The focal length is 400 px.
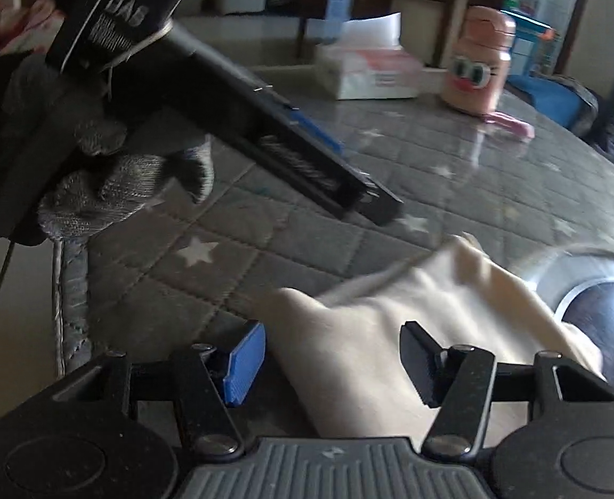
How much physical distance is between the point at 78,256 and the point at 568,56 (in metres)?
2.34

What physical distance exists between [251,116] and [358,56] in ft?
1.19

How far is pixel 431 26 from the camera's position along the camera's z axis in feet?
8.12

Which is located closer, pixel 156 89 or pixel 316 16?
pixel 156 89

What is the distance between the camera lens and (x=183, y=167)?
0.517 ft

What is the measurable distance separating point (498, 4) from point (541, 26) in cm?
107.5

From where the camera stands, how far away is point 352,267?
253 mm

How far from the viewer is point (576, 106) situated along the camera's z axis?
1297mm

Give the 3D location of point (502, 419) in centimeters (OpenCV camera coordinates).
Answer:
(8.8, 7.9, 15.3)

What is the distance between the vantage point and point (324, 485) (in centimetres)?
4.8

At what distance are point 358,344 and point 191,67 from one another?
0.14 meters

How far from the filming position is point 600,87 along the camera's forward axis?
149.4cm

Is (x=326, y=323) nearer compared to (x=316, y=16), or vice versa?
(x=326, y=323)

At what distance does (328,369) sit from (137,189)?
0.361 ft

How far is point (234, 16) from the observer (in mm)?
3901

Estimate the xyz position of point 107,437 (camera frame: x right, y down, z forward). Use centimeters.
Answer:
(-3.4, 3.2, 5.5)

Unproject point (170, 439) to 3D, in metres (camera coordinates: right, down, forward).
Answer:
(-0.062, 0.084, 0.154)

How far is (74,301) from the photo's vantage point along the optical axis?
20.3 centimetres

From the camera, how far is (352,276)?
248 millimetres

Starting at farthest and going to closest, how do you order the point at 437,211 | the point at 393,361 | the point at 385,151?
the point at 385,151 > the point at 437,211 > the point at 393,361

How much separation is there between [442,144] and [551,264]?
190mm

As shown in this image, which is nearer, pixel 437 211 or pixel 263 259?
pixel 263 259

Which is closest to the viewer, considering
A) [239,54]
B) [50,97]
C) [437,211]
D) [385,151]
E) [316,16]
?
[50,97]
